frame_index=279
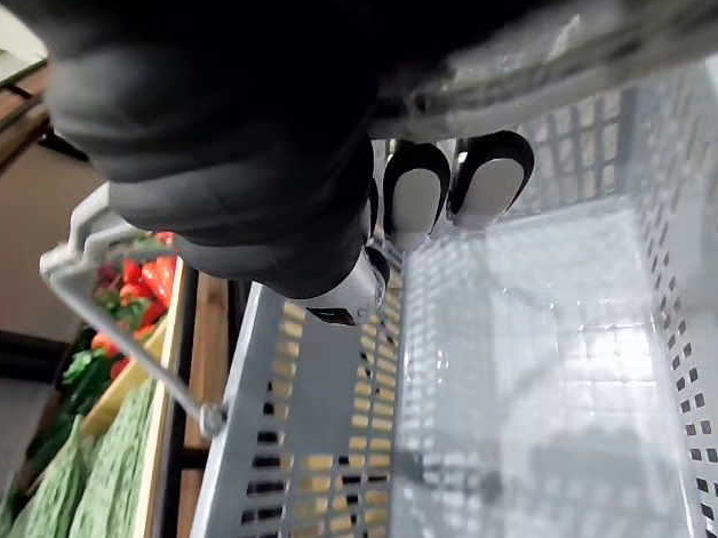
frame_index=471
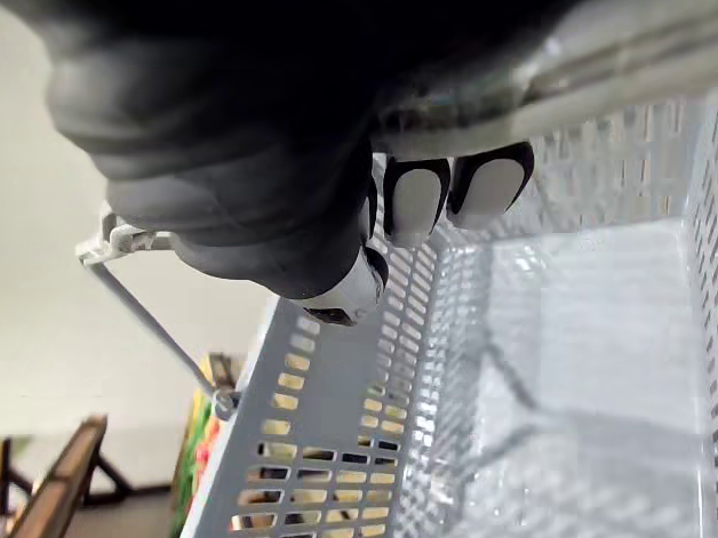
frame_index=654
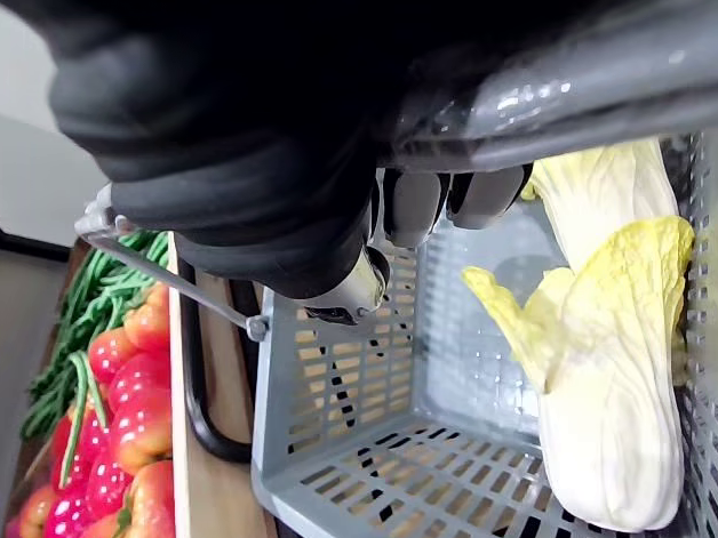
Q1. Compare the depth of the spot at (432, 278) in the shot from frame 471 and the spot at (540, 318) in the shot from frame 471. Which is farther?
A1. The spot at (432, 278) in the shot from frame 471

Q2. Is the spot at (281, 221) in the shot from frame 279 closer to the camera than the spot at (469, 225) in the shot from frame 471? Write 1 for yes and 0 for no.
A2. 1

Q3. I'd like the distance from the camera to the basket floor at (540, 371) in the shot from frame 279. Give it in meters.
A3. 0.283 meters

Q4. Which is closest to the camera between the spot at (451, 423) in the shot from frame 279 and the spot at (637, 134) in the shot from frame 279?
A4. The spot at (637, 134) in the shot from frame 279

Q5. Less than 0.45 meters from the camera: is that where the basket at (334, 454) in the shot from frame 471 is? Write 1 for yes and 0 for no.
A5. 1

